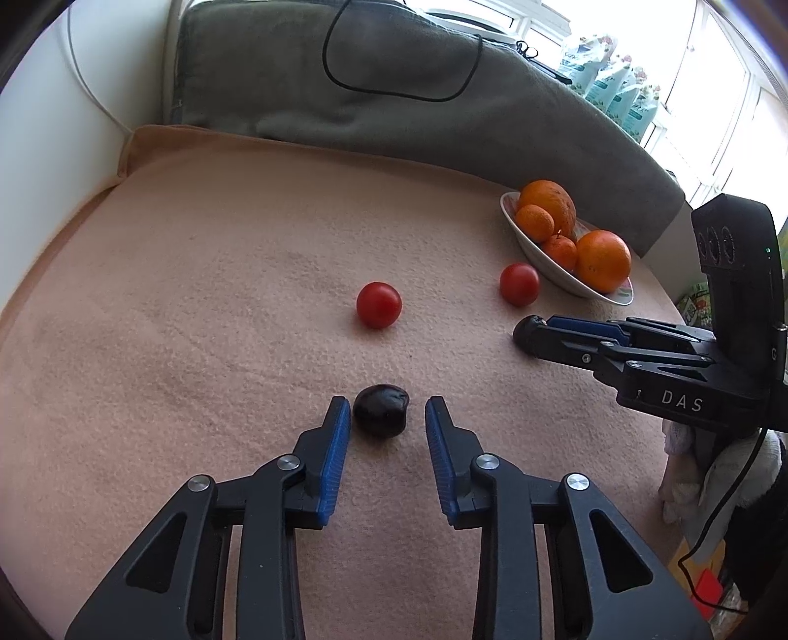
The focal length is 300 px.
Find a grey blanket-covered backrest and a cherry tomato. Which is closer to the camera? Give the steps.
Grey blanket-covered backrest: at (510, 103), depth ~ 25.0 cm
Cherry tomato: at (378, 303), depth ~ 16.0 cm
Comparison: 16.0 < 25.0
Answer: cherry tomato
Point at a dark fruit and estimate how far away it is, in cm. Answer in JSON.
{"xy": [381, 405], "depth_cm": 12.1}
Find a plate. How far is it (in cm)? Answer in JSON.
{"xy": [556, 274], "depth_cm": 23.0}
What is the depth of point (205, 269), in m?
0.158
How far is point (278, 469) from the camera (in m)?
0.075
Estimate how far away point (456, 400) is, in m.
0.147
